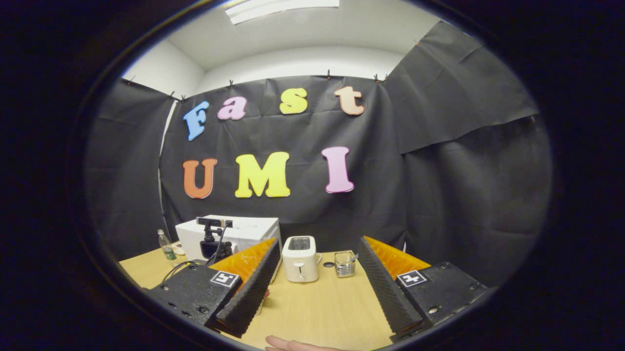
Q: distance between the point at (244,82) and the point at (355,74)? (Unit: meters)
Roughly 0.970 meters.
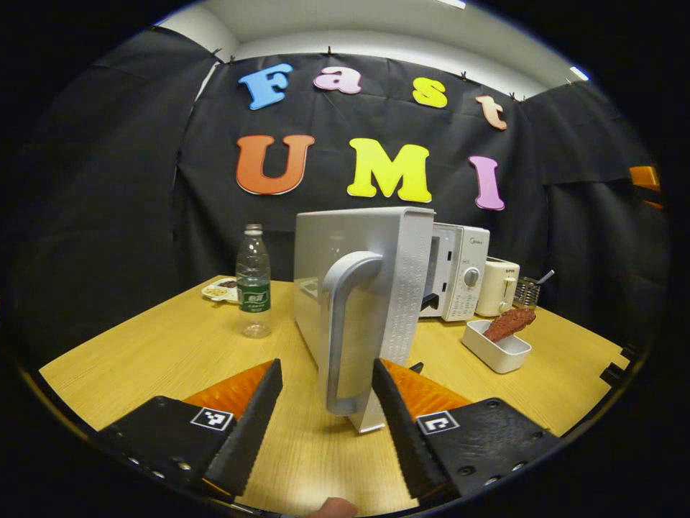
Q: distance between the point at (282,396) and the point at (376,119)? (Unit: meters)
Roughly 1.053 meters.
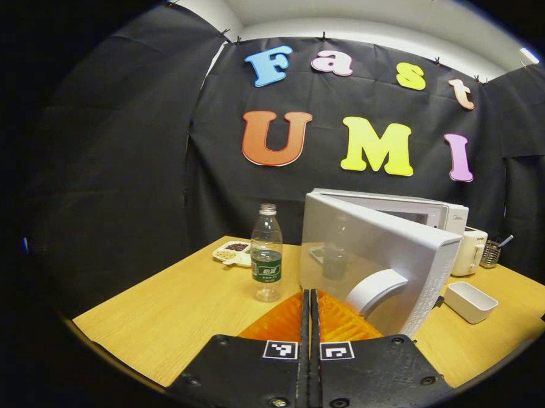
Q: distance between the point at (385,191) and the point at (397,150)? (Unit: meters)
Roughly 0.229 meters.
